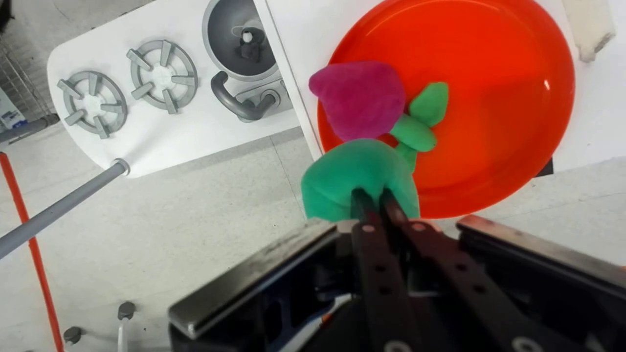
the orange plate @ column 499, row 117 observed depth: 282mm
spatial distance the orange plate @ column 499, row 117 to the surface at column 435, row 25: 88mm
camera proximity the surface at column 179, row 321 vs the surface at column 435, row 25: the surface at column 179, row 321
estimated depth of the surface at column 223, row 160: 1246mm
